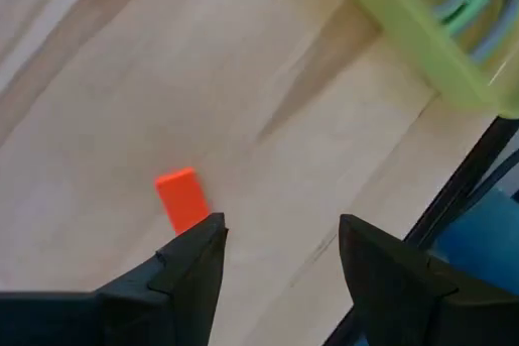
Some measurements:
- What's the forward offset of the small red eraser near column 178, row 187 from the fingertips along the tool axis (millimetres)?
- 53 millimetres
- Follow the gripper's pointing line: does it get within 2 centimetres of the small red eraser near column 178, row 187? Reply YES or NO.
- NO
